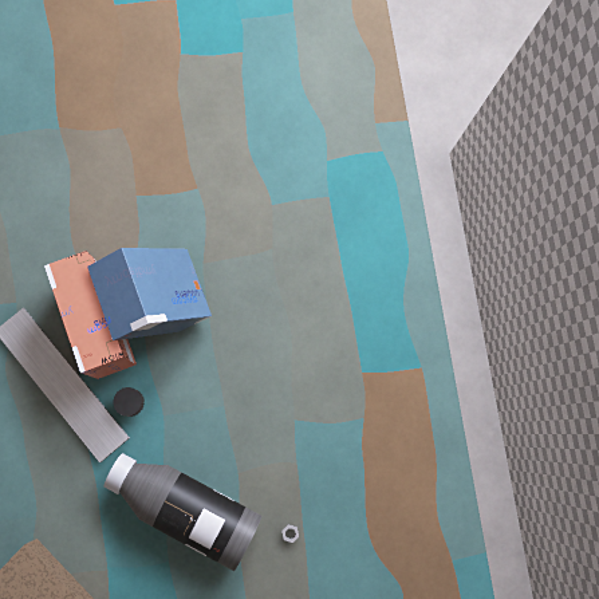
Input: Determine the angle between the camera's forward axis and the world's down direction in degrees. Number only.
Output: 9
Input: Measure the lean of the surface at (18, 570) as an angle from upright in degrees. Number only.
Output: 90
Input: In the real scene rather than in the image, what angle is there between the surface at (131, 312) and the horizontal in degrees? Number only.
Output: 30
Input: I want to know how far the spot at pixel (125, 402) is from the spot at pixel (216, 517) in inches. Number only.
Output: 4.8
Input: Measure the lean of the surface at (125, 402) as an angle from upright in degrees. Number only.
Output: 90
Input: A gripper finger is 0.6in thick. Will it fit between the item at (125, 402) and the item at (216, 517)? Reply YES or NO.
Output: YES
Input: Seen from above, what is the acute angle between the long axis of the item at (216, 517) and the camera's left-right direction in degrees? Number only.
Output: 27
